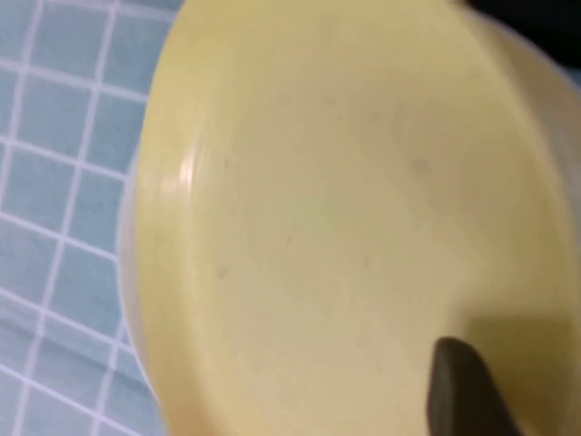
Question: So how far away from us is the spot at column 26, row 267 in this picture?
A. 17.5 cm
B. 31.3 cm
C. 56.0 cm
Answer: B

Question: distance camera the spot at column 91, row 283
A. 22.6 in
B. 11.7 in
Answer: B

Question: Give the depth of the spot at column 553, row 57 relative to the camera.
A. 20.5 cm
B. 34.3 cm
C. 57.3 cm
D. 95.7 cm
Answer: A

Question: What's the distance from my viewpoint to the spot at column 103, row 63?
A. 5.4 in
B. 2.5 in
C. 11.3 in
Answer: C

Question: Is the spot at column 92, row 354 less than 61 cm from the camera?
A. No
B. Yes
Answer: B

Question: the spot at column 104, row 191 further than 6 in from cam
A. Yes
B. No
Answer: A

